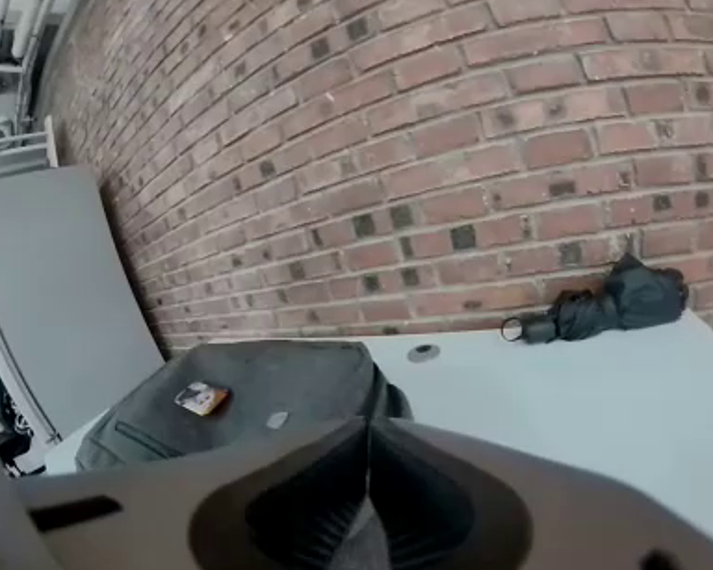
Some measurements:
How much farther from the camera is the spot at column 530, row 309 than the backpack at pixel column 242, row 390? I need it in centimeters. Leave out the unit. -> 16.0
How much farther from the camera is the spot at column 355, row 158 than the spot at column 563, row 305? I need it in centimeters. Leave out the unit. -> 14.0
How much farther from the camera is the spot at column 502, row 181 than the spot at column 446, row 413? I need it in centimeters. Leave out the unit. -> 7.1
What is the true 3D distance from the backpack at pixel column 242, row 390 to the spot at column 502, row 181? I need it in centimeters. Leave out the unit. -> 47.4
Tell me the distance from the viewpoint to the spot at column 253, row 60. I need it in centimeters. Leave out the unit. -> 49.0
